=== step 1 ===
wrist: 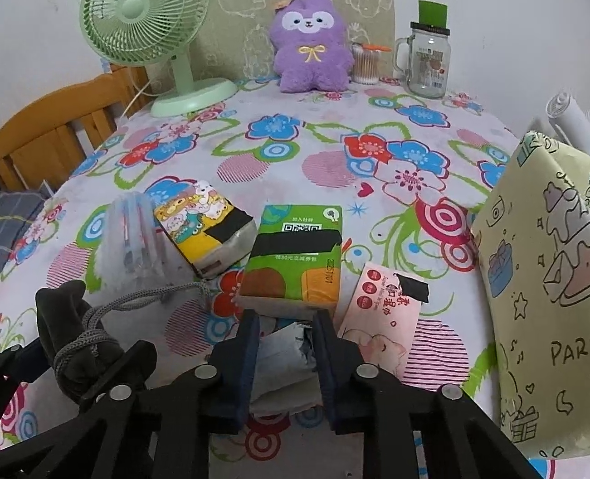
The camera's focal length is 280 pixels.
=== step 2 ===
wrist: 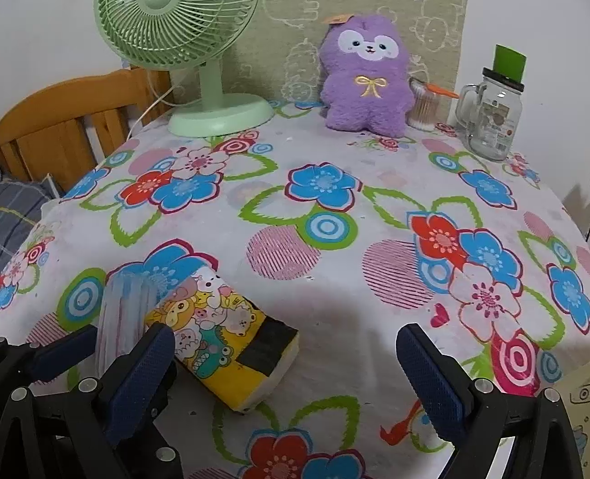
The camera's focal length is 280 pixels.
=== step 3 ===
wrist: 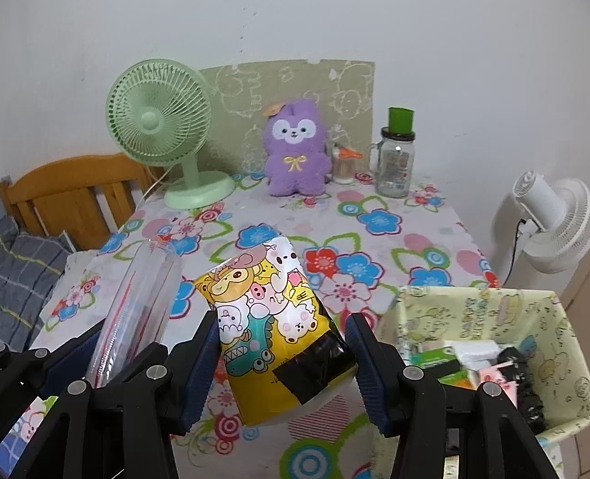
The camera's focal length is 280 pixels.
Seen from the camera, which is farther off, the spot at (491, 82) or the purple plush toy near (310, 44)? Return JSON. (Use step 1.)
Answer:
{"answer": "spot at (491, 82)"}
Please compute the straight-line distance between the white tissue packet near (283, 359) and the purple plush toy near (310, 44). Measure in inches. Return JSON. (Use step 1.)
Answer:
{"answer_in": 18.5}
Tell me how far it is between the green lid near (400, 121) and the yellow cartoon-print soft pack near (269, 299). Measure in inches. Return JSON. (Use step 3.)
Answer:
{"answer_in": 19.6}
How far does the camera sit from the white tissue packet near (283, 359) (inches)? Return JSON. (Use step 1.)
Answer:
{"answer_in": 4.1}
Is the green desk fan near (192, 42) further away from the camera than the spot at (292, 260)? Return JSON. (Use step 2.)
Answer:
{"answer": true}
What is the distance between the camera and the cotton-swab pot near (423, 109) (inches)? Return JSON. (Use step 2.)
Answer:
{"answer_in": 15.3}
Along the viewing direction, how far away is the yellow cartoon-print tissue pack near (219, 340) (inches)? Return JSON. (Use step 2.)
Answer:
{"answer_in": 5.0}
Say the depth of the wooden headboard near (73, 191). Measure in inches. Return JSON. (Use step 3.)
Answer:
{"answer_in": 28.5}
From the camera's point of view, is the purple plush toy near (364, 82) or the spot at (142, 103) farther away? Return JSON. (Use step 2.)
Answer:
{"answer": "spot at (142, 103)"}
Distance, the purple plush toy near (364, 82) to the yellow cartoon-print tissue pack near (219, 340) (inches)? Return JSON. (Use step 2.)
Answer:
{"answer_in": 14.3}
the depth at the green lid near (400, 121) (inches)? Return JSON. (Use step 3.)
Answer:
{"answer_in": 19.0}
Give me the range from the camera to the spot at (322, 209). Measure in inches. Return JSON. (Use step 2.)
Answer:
{"answer_in": 9.6}
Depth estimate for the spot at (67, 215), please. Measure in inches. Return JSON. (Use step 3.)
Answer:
{"answer_in": 30.7}
